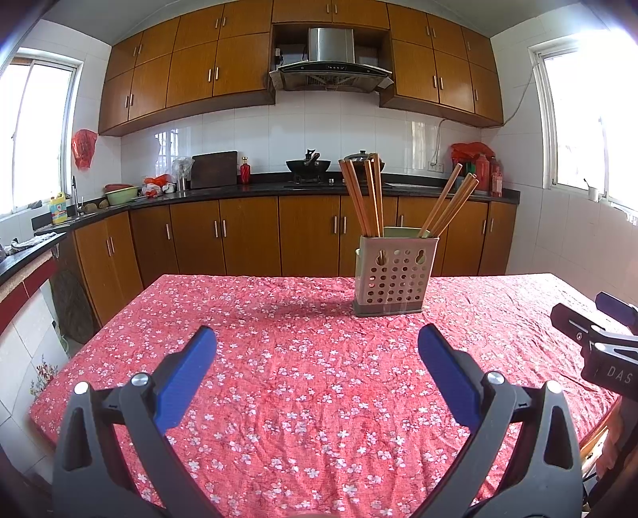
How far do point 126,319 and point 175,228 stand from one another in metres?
1.30

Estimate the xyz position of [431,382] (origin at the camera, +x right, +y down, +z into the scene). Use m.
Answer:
(0.144, 0.156, 0.259)

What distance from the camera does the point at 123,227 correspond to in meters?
1.34

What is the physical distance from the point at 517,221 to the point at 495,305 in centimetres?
178.1

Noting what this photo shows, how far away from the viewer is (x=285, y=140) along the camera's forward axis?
6.018 ft

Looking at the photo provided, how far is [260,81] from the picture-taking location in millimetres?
1336

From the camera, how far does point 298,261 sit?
5.253 ft

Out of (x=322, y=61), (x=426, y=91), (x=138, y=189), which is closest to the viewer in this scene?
(x=322, y=61)

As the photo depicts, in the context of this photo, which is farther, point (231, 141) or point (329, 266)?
point (231, 141)

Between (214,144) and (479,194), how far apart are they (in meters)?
2.25

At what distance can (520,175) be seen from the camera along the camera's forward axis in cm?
143.5

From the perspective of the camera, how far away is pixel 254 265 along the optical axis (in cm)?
159.1

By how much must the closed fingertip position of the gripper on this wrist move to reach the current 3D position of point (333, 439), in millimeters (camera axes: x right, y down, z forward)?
(16, 144, 65)

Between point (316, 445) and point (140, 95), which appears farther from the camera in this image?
point (140, 95)

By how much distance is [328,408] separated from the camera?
0.773 feet

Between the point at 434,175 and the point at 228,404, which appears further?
the point at 434,175

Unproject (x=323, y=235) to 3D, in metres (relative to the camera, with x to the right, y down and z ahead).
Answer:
(0.038, -0.157, 1.548)

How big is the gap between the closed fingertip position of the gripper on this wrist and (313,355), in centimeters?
21.4

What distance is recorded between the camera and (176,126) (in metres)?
1.70

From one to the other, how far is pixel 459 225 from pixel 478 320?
1.44 m

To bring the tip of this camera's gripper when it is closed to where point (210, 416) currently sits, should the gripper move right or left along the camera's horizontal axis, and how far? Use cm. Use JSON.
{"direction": "left", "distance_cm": 11.8}

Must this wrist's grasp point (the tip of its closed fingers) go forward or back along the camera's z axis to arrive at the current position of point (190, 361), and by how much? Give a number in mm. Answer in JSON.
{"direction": "back", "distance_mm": 49}

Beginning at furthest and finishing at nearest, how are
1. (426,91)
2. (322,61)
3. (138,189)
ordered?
(138,189) → (426,91) → (322,61)

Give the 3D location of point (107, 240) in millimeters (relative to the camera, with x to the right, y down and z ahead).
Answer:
(-1369, -130, 1152)

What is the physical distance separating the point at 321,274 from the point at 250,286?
1.14 m

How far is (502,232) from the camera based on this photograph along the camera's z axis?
159.5cm

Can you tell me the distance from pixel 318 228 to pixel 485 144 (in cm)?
194.9
